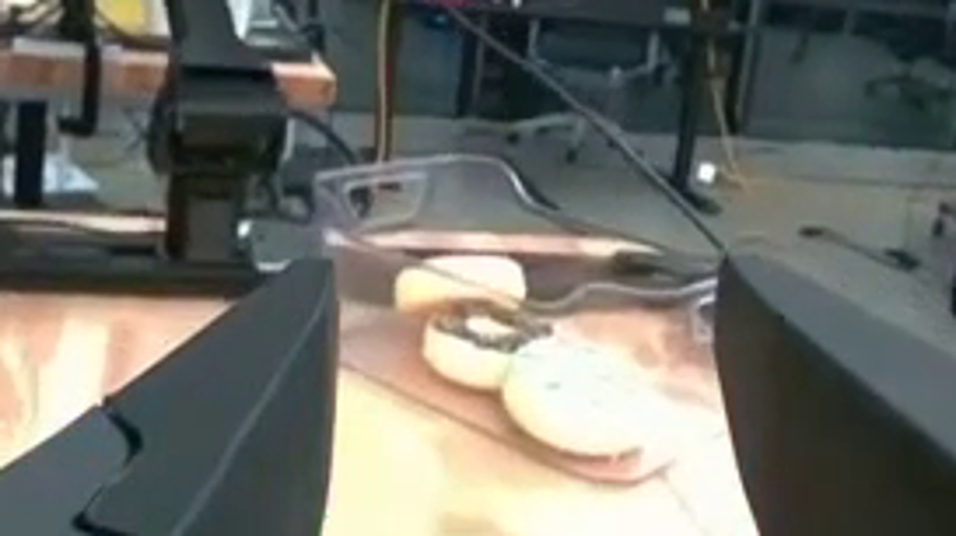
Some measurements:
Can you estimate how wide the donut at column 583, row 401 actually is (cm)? Roughly 8.4 centimeters
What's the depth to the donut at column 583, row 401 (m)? Roughly 0.593 meters
